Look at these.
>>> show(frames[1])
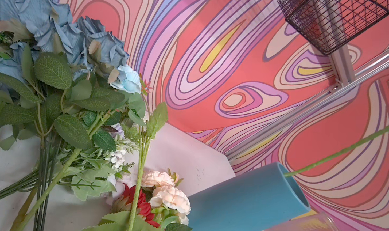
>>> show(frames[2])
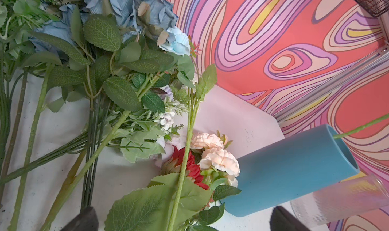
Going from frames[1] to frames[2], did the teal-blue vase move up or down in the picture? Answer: up
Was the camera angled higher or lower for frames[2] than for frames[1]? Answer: lower
